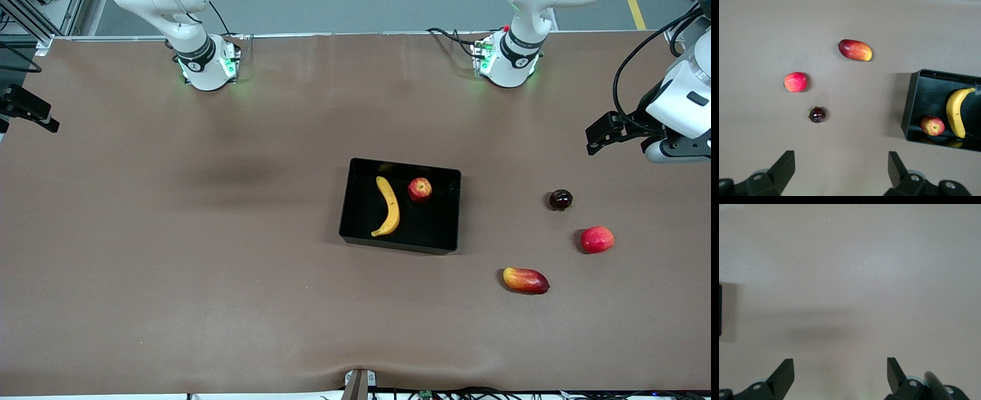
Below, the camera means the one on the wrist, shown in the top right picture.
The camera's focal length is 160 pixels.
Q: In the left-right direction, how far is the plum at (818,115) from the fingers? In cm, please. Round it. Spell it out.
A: Left by eleven centimetres.
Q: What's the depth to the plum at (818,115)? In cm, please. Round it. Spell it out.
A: Fifty-nine centimetres.
